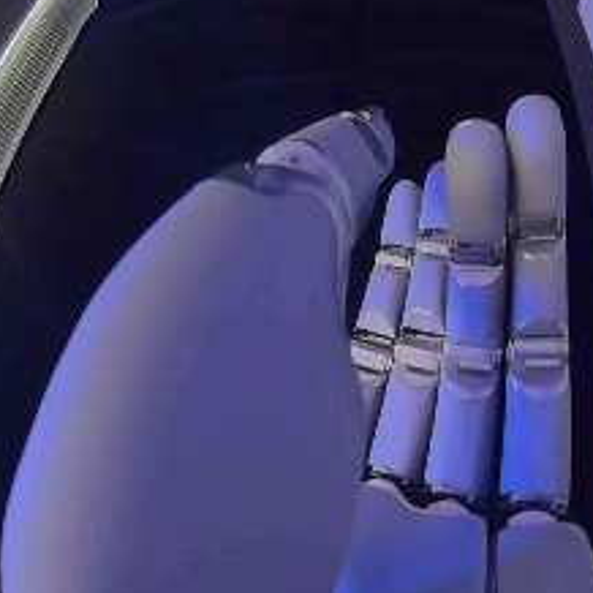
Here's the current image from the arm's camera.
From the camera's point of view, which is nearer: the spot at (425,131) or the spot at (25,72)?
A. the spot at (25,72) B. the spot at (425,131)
B
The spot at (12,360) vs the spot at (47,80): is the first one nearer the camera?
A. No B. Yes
B
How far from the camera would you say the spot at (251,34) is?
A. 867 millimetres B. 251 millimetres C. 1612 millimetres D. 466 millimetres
A
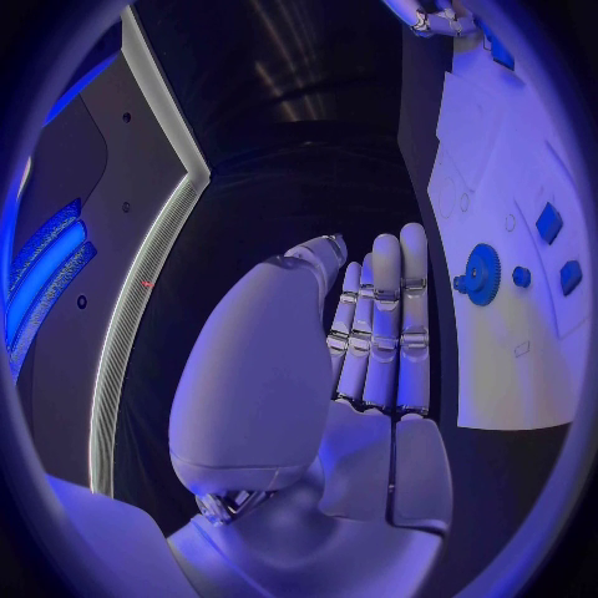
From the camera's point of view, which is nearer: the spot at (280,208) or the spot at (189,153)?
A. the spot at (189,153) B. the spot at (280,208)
B
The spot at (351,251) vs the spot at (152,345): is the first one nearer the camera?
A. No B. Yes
B
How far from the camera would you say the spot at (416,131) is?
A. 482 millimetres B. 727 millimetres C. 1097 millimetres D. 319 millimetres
D
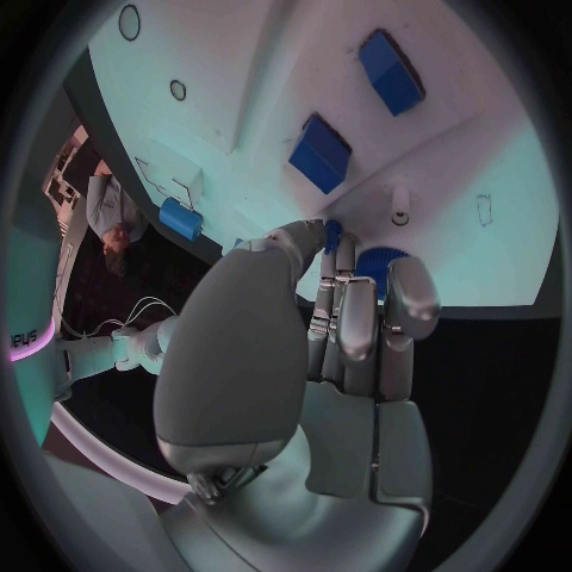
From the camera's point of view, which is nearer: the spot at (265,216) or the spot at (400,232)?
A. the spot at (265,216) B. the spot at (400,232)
B
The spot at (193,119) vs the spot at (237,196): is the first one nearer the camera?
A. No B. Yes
B
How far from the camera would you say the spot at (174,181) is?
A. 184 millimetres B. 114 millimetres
B
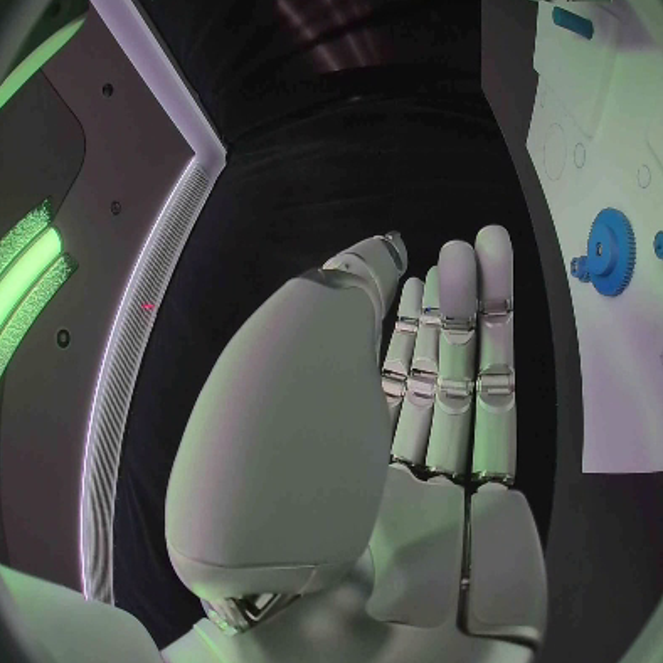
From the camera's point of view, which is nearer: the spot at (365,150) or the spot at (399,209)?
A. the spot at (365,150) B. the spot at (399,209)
B
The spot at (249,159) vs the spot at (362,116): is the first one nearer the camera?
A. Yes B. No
B
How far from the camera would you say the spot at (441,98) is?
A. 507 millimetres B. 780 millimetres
B
